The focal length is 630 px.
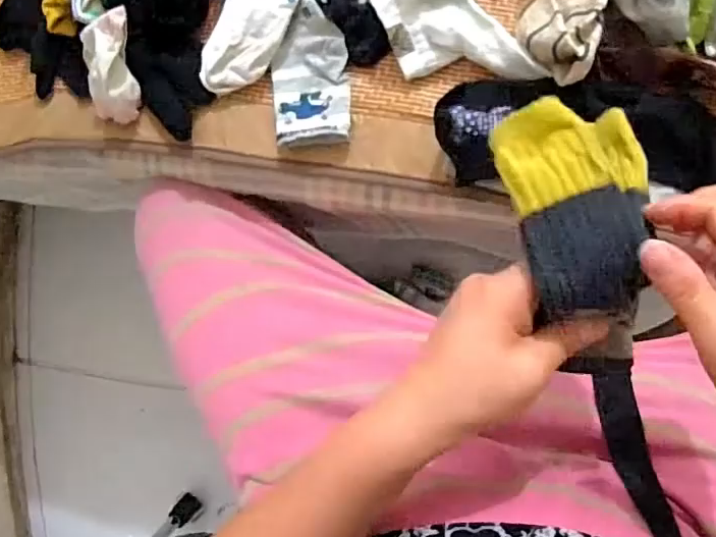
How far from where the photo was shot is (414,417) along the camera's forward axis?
310 mm

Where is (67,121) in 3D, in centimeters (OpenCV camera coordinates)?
(-28.6, -13.8, 54.9)

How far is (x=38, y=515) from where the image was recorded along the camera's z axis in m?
1.13

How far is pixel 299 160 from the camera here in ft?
1.70

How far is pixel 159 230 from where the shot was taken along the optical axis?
21.62 inches

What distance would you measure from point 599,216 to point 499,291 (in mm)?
63

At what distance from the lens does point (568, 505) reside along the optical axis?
34.7 centimetres

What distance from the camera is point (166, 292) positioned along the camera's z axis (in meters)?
0.53

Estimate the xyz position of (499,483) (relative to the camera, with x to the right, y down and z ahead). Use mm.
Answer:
(85, 135, 369)

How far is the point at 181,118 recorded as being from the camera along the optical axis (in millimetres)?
526

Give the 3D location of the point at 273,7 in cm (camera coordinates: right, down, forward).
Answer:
(-7.9, -21.6, 49.5)

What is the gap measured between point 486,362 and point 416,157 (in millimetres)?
245

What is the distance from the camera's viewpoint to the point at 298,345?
49.1 cm

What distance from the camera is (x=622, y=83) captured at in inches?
18.20
